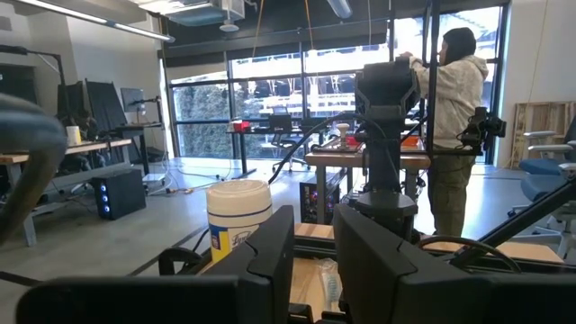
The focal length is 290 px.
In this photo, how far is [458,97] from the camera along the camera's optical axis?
1657 millimetres

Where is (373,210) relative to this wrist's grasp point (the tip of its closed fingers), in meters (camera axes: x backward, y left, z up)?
(-0.211, -0.081, -0.031)

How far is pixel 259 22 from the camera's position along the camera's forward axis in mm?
4865

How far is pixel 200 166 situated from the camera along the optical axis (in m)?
5.264

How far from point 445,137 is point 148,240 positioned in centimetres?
260.3

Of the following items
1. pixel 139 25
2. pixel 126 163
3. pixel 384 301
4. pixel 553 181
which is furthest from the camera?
pixel 139 25

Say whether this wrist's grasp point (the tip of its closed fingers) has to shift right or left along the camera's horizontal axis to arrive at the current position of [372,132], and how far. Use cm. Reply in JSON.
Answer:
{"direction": "right", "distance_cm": 9.9}

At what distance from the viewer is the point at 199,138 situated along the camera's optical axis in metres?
5.548

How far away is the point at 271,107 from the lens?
5.075m

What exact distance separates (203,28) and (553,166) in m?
5.237

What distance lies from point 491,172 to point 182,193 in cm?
455.8

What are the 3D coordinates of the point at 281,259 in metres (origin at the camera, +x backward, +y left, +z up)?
(-0.065, 0.002, -0.021)

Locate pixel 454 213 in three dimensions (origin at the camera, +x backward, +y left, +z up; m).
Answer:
(-1.880, -1.072, -0.318)

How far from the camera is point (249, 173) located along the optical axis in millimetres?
4699

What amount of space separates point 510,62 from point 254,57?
3.902 m

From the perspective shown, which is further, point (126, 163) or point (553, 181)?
point (126, 163)

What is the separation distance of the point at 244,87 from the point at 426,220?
368.9 cm

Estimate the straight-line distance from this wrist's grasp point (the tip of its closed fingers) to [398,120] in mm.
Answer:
305

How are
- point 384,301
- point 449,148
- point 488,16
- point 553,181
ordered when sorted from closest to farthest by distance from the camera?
point 384,301
point 449,148
point 553,181
point 488,16

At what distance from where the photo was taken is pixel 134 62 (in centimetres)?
511.1

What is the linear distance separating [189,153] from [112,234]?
296.4 cm

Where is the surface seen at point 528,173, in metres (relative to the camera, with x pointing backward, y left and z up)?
(-2.611, -2.164, -0.076)

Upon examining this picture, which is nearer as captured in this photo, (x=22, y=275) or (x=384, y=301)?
(x=384, y=301)

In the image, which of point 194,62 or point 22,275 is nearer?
point 22,275

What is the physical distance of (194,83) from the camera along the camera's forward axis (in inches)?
211.85

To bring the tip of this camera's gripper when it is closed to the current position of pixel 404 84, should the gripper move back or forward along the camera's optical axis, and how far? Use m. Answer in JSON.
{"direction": "forward", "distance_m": 0.304}

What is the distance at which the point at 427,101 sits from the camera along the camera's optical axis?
5.417 ft
